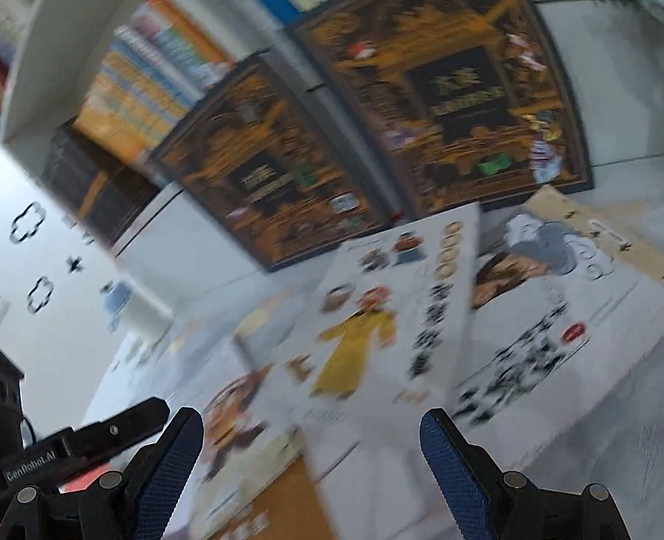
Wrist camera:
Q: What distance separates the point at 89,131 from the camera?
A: I'd estimate 15.7 in.
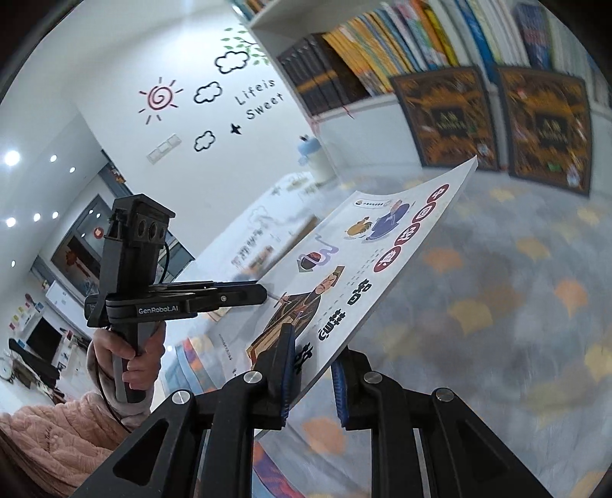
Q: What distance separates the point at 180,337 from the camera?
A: I'd estimate 18.5 in.
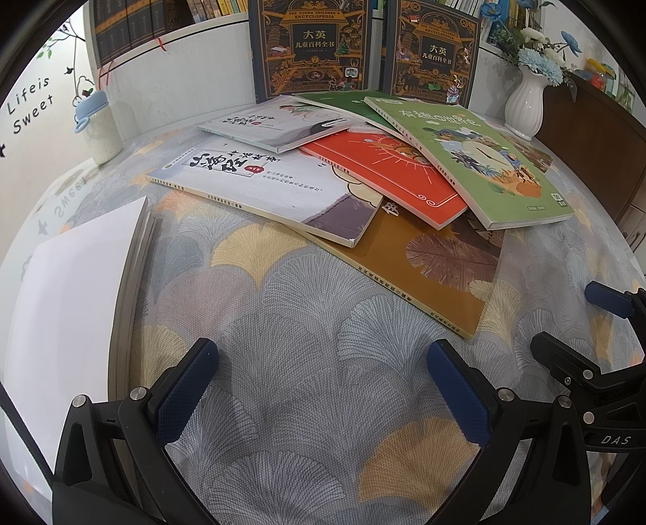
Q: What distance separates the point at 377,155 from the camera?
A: I'd estimate 7.3 in.
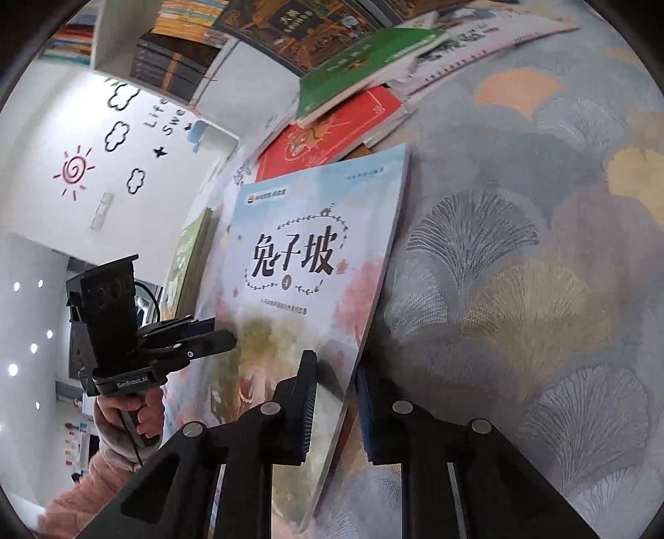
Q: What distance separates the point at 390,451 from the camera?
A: I'd estimate 2.6 in.
